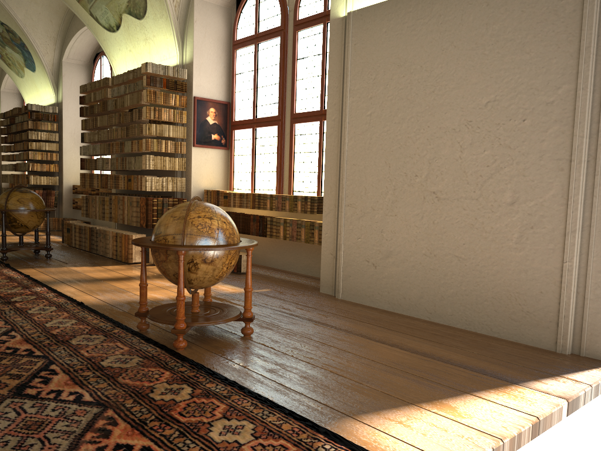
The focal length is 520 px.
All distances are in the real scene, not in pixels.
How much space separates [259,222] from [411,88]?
3.94 m

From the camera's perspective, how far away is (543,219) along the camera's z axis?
529cm

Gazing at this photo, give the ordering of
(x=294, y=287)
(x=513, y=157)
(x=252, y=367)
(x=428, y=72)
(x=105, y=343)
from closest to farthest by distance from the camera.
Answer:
(x=252, y=367) → (x=105, y=343) → (x=513, y=157) → (x=428, y=72) → (x=294, y=287)

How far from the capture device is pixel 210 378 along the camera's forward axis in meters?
4.13

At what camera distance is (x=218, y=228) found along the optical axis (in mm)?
5069

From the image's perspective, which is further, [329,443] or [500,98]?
[500,98]

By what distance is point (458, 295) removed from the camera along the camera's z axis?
605cm

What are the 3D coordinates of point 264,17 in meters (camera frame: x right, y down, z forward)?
(-0.69, -4.22, 10.05)

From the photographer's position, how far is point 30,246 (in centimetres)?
1022

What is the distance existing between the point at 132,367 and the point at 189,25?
8141 mm

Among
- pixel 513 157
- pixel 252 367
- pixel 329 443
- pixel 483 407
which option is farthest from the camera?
pixel 513 157

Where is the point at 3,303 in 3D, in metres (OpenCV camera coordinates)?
(-3.64, 0.83, 6.38)

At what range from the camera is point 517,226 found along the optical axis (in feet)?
18.0

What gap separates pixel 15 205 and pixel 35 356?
644 cm

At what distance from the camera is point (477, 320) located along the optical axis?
231 inches

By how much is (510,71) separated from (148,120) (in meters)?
7.02

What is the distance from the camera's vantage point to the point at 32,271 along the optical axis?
29.0 ft

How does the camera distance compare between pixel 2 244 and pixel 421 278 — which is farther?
pixel 2 244

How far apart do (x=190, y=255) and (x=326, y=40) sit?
5.37 meters

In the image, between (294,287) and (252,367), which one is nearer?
(252,367)

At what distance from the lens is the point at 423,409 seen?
375 cm

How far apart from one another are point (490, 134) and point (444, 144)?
59cm

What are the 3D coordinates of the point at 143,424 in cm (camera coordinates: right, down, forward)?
(-100, 120, 330)
